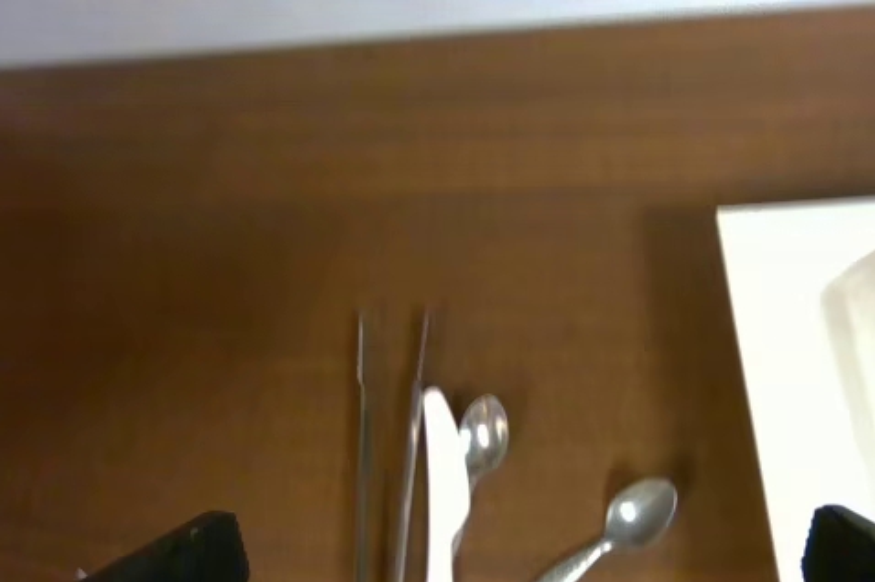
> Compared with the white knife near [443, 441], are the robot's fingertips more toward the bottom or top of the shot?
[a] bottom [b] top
a
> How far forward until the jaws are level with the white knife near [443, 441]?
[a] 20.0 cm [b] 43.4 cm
a
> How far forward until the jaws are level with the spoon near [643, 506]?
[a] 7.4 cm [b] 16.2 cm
b
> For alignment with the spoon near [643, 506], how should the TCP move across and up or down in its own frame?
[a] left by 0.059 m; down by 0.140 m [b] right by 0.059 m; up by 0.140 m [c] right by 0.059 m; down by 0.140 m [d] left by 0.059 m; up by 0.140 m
c
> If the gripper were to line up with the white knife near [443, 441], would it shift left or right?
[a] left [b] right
a
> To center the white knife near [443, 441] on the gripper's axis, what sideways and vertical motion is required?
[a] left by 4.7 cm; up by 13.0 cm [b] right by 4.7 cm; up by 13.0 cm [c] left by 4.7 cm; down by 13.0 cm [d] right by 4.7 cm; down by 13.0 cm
c
